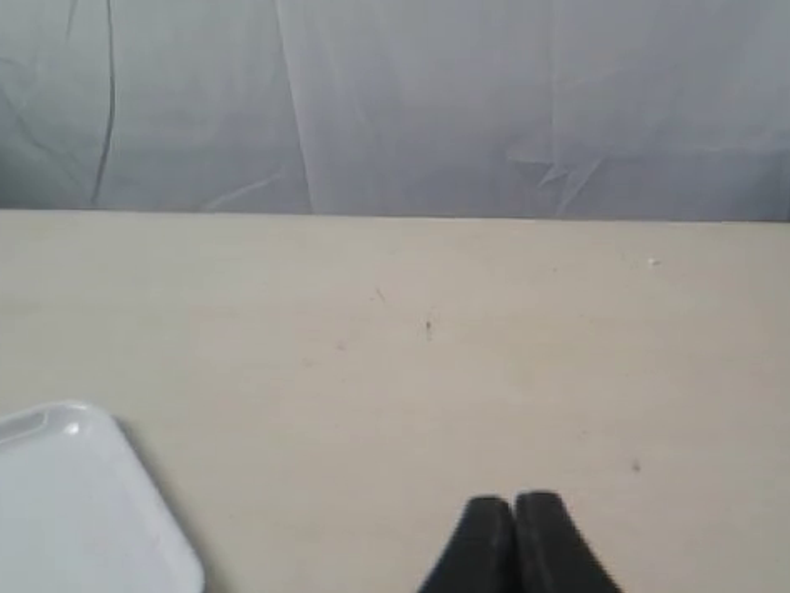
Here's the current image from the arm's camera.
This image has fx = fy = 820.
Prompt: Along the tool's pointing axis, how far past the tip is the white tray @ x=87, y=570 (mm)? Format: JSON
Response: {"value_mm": 197}

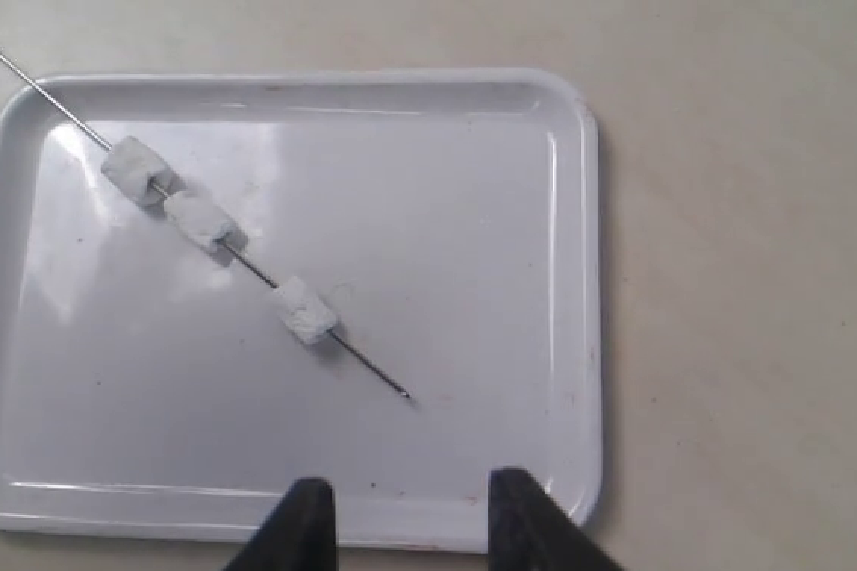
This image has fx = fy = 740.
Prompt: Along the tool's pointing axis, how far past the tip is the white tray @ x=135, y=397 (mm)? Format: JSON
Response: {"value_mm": 181}

